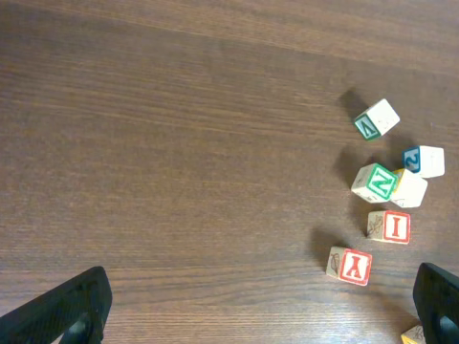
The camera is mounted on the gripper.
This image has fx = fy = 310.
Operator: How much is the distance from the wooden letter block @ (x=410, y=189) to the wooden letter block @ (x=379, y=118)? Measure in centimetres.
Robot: 8.2
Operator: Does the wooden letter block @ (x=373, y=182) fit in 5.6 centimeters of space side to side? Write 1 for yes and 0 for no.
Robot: 1
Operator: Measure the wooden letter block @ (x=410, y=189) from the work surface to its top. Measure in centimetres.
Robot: 3.2
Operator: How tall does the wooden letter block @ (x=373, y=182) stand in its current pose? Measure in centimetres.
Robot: 3.2
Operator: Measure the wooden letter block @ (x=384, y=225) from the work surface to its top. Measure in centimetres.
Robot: 3.1
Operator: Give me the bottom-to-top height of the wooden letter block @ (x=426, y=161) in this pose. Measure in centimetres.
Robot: 3.2
